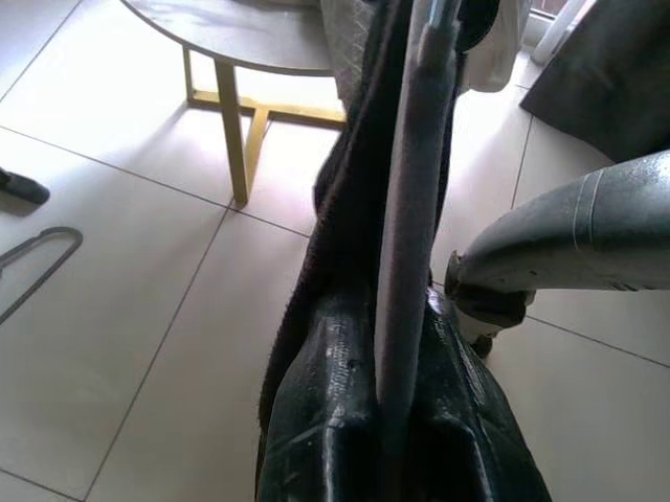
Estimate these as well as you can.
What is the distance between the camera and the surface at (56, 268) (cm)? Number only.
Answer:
79
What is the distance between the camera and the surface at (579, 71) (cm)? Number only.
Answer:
93
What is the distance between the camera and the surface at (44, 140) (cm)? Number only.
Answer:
86
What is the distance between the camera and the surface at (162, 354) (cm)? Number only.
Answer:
76
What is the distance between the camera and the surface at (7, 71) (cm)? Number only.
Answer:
91
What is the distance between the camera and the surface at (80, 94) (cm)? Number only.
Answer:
90
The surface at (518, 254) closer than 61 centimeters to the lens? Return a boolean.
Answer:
true
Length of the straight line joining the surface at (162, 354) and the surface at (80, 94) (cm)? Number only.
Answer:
59
